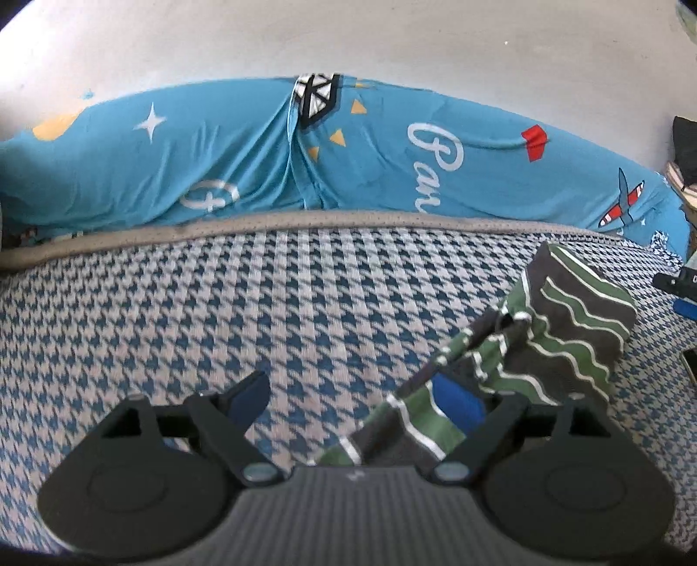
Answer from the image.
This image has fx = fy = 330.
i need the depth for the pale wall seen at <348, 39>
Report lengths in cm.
34 cm
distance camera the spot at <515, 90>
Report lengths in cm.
42 cm
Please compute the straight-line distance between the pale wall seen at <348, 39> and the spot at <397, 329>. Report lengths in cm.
39 cm
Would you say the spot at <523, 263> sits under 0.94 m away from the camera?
yes
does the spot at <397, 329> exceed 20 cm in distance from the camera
yes
